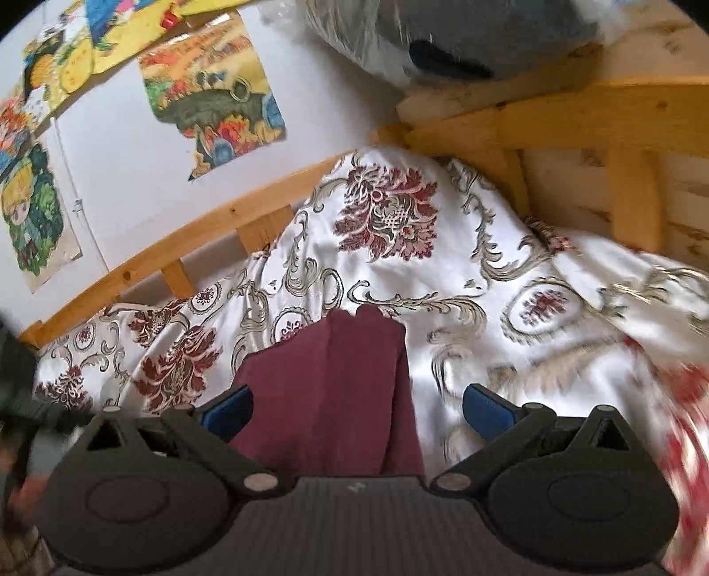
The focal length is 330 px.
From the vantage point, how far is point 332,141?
64.6 centimetres

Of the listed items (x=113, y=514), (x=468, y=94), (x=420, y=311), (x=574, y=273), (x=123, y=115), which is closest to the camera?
(x=113, y=514)

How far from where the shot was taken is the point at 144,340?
0.564m

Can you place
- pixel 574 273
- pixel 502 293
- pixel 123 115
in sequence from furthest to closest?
pixel 123 115 > pixel 502 293 > pixel 574 273

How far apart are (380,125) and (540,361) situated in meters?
0.656

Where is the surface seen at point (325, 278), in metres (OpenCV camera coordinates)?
(-0.043, -0.039, 0.415)

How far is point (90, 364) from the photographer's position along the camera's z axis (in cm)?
49.7

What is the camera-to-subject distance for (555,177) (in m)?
0.291

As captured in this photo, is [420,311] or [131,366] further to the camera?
[131,366]

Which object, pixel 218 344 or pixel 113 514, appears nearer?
pixel 113 514

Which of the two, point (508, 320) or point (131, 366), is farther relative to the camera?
point (131, 366)

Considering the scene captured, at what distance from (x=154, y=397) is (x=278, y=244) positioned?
32.8cm

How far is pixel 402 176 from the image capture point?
17.41 inches

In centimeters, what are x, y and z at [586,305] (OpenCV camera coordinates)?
(14.8, -0.2, 17.6)

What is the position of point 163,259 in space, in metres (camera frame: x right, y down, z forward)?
(-0.410, -0.103, 0.597)

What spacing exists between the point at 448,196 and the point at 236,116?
0.494m

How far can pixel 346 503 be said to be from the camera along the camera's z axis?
51 mm

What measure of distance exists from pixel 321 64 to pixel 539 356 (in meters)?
0.719

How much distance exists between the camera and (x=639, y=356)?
0.100 meters

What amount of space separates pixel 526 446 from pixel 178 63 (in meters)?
0.853

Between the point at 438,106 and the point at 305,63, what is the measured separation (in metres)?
0.344

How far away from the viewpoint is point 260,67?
0.550m

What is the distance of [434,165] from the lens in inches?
17.78
